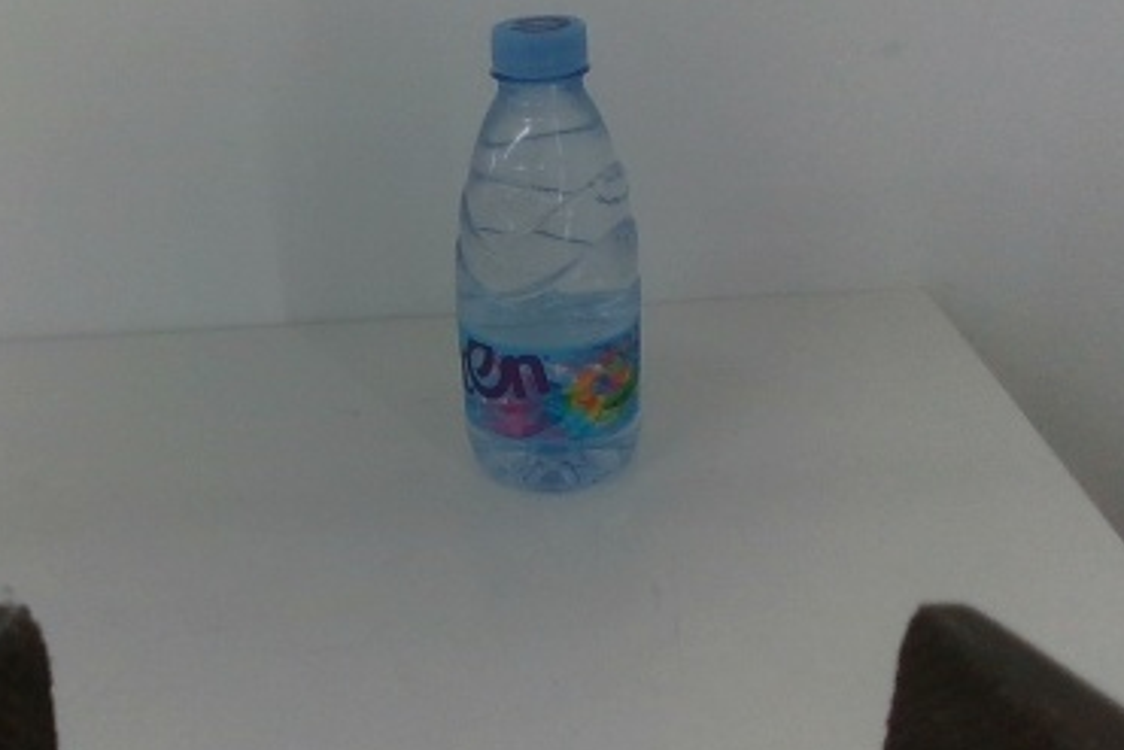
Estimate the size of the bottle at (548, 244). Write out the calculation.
Actual span ≈ 16.7 cm
Edge pixels: (548, 16), (548, 490)
Span in the image = 490 - 16 = 474 px
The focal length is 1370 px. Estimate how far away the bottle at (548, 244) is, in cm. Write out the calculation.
Distance from the camera = focal length × actual span / span in the image = 1370 × 16.7 / 474 = 48.3 cm
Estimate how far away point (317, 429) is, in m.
0.569
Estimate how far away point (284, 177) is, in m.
0.629
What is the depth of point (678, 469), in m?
0.522
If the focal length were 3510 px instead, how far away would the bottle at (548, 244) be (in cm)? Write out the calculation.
Distance from the camera = focal length × actual span / span in the image = 3510 × 16.7 / 474 = 123.7 cm
